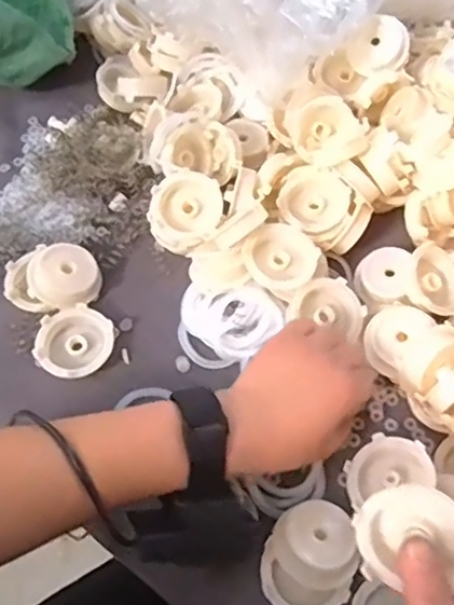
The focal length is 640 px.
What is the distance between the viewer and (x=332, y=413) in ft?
1.255

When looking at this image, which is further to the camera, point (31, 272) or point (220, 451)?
point (31, 272)

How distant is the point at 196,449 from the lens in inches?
14.28

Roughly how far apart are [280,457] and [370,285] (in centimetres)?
17.5

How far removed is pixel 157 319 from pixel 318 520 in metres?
0.189

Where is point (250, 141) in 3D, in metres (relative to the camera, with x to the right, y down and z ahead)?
(0.021, -0.142, 0.561)

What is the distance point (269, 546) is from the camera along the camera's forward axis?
1.332 ft

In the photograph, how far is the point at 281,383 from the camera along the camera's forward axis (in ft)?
1.248

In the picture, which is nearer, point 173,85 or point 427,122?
point 427,122

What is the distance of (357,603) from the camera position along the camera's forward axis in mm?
387

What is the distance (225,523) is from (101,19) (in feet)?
1.562

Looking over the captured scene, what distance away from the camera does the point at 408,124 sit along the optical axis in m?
0.512

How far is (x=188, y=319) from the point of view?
1.602 ft

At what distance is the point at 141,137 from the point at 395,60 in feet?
0.766

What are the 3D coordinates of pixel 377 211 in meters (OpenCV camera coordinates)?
(0.128, -0.077, 0.536)

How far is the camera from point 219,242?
0.468 meters

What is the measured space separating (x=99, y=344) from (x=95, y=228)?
10.8cm

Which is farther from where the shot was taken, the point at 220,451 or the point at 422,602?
the point at 220,451

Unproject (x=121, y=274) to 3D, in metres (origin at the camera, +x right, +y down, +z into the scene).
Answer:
(-0.083, -0.023, 0.515)

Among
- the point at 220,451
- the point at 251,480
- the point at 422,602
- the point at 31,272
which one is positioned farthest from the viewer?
the point at 31,272

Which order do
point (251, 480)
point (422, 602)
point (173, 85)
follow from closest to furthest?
point (422, 602)
point (251, 480)
point (173, 85)

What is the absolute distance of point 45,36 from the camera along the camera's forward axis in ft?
1.856

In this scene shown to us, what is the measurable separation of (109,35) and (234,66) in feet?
0.435
